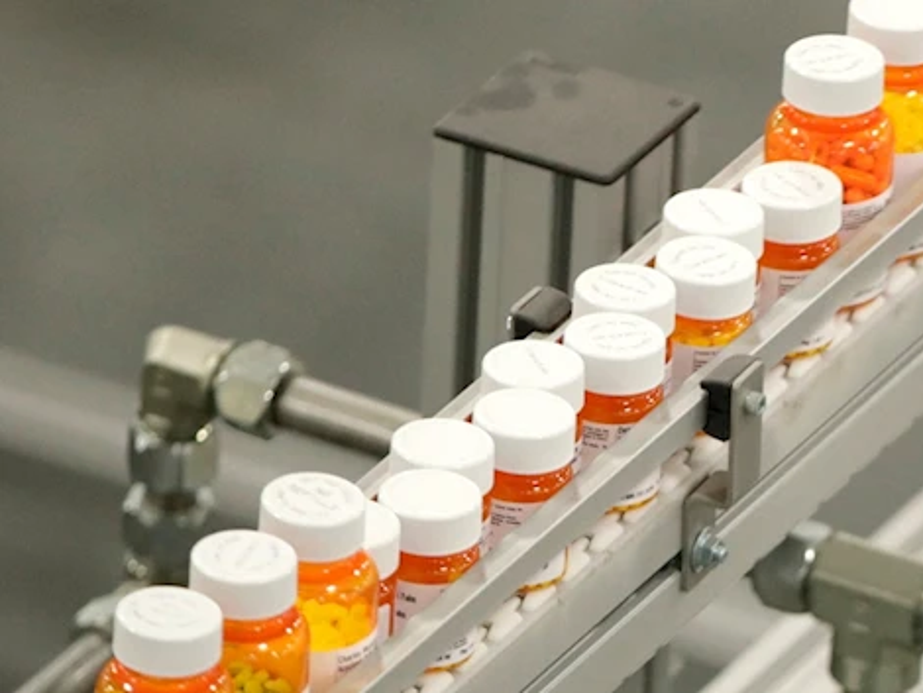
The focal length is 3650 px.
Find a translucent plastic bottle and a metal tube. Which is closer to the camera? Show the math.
Translucent plastic bottle: at (527, 462), depth ≈ 134.9 cm
Metal tube: at (340, 415), depth ≈ 159.0 cm
Depths: 134.9 < 159.0
Closer: translucent plastic bottle
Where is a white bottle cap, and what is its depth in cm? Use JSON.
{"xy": [167, 633], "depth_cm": 122.6}
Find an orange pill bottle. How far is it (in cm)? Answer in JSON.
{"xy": [434, 544], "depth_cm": 131.3}
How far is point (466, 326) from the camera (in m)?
1.69
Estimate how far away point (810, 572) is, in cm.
148.1
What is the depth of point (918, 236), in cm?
149.0
